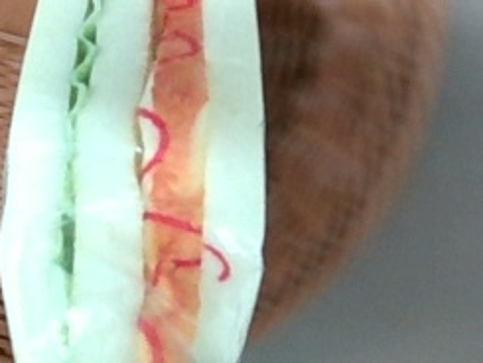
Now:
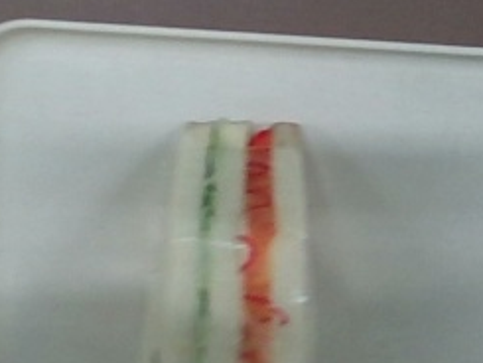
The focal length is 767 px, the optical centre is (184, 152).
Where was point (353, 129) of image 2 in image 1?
out of view
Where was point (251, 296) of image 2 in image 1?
moved
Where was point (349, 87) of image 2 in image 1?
out of view
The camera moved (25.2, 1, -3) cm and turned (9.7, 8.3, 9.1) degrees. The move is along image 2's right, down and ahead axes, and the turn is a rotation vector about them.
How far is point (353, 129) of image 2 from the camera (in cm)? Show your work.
Same point in image 1: out of view, so can't triangulate
Depth by eye ≈ 32.0 cm
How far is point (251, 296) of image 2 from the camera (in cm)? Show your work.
Same point in image 1: it moved, so can't triangulate
Depth by eye ≈ 27.0 cm
